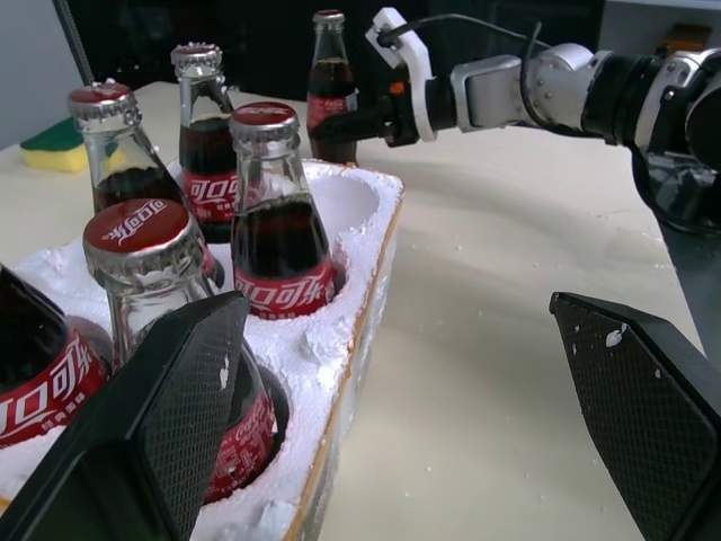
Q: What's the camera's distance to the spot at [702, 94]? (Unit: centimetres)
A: roughly 28.1 centimeters
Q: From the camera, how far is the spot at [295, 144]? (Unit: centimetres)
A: roughly 19.1 centimeters
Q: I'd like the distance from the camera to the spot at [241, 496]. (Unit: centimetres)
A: roughly 14.5 centimeters
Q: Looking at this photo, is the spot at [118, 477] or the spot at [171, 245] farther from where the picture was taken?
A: the spot at [171, 245]
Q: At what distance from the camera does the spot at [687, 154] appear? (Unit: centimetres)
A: roughly 30.3 centimeters
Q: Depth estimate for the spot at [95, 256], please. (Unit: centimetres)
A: roughly 10.9 centimeters
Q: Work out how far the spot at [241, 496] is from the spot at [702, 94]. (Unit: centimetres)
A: roughly 35.0 centimeters
